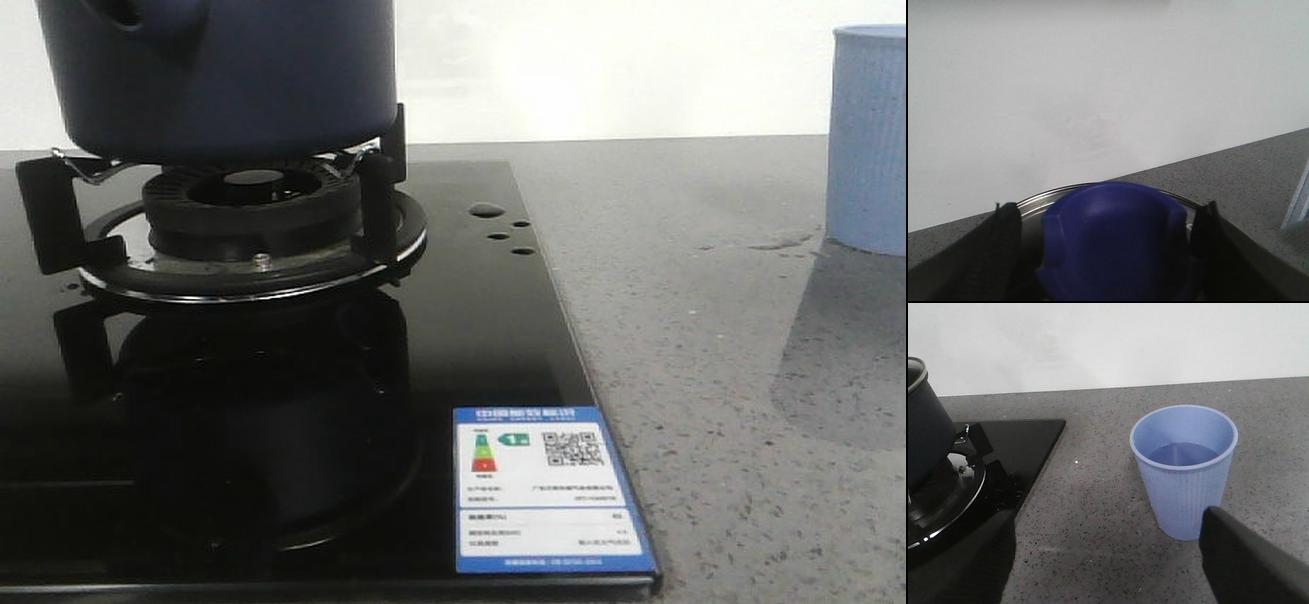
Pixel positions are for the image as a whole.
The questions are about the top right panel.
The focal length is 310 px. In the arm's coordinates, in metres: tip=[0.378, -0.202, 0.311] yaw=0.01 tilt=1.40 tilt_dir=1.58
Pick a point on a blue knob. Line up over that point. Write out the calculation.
Blue knob: at (1112, 242)
Going straight down, the gripper lands at: (1106, 239)
Gap right in the picture ≈ 0.002 m
Gap up in the picture ≈ -0.001 m
Picture right, in the arm's axes = (cos(yaw), sin(yaw)) = (cos(0.01), sin(0.01)) = (1.000, 0.010)
Picture up, in the arm's axes = (-sin(yaw), cos(yaw)) = (-0.010, 1.000)
Move = gap right × picture right + gap up × picture up = 0.002 × (1.000, 0.010) + (-0.001) × (-0.010, 1.000) = (0.002, -0.001) m
New position = tip + move = (0.378, -0.202) + (0.002, -0.001) = (0.380, -0.203) m
Distance to move = √(0.002² + (-0.001)²) = 0.002 m
Lined up before the move (within 0.02 m)? 0.002 < 0.02, so yes
